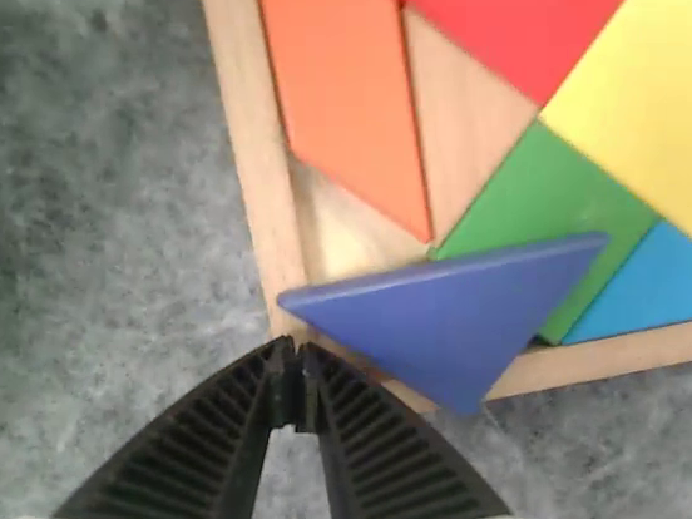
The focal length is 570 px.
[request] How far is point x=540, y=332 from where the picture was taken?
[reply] 5.3 inches
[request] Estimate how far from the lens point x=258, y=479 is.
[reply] 4.3 inches
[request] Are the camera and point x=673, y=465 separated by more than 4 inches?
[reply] yes
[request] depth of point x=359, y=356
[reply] 5.1 inches
